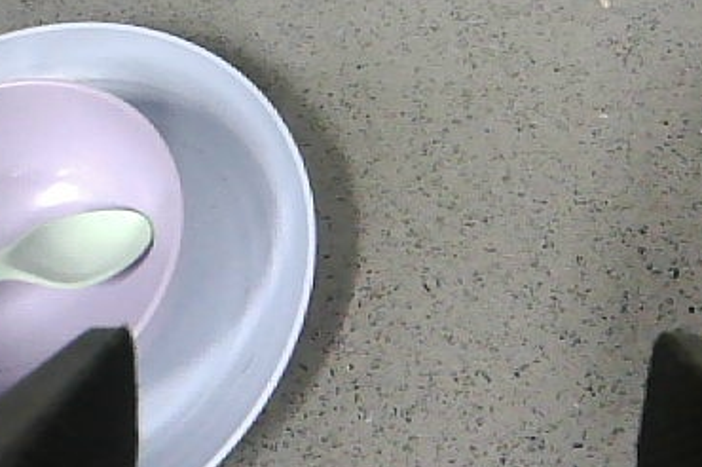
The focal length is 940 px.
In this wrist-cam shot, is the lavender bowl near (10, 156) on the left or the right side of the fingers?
Left!
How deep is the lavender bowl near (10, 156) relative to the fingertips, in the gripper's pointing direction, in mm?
About 264 millimeters, forward only.
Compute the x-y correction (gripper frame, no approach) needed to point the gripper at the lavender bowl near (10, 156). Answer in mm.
Move 156 millimeters left and 66 millimeters down.
